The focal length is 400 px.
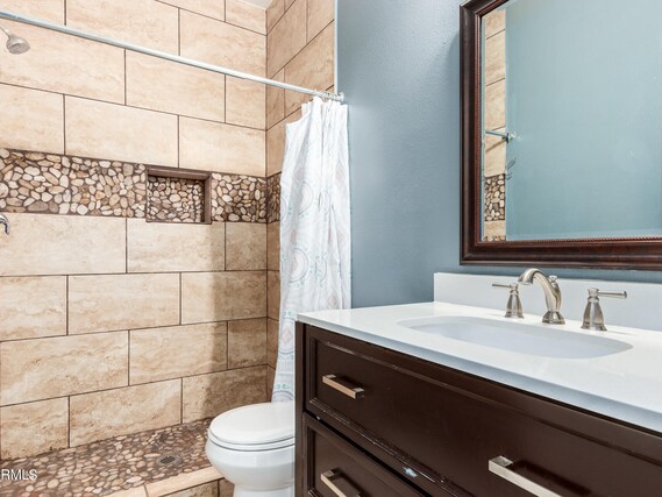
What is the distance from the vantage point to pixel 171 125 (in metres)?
2.45

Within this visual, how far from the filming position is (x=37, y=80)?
6.88 ft

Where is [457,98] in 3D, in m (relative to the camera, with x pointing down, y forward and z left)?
(-0.52, 1.39, -0.44)

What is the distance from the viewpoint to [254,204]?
274 centimetres

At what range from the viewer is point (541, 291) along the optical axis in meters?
1.13

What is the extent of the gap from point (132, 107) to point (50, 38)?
1.61 ft

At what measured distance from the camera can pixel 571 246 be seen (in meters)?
1.08

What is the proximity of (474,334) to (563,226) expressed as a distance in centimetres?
39

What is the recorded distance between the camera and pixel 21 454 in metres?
2.04

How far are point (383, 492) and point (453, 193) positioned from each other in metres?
0.95

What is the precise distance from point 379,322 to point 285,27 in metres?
2.21

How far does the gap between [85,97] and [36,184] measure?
544 mm

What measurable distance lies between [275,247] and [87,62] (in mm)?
1478

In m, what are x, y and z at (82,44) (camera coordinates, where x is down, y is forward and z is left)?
(-1.12, 2.20, 1.37)

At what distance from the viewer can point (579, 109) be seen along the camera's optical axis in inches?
43.0

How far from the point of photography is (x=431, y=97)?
149cm

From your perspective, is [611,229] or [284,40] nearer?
[611,229]

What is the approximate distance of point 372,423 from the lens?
90 centimetres

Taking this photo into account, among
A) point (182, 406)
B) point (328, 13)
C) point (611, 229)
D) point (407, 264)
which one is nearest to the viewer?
point (611, 229)

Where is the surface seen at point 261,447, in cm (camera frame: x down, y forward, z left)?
(71, 144, 25)

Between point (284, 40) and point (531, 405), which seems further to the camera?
point (284, 40)

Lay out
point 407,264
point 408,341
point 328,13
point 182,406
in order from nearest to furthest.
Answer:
point 408,341 < point 407,264 < point 328,13 < point 182,406

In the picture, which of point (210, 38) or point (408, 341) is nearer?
point (408, 341)
